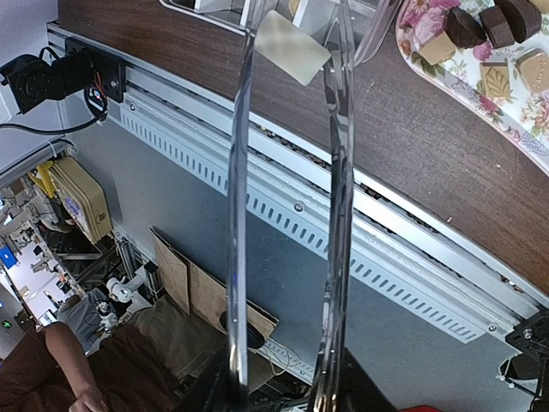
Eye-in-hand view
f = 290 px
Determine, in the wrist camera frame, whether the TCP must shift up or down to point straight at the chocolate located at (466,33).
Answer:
up
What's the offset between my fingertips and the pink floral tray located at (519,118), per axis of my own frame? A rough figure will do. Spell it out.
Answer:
seventeen centimetres right; eight centimetres up; ten centimetres forward
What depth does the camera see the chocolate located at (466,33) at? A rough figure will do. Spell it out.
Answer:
thirteen centimetres
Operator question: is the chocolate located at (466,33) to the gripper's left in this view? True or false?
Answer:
false
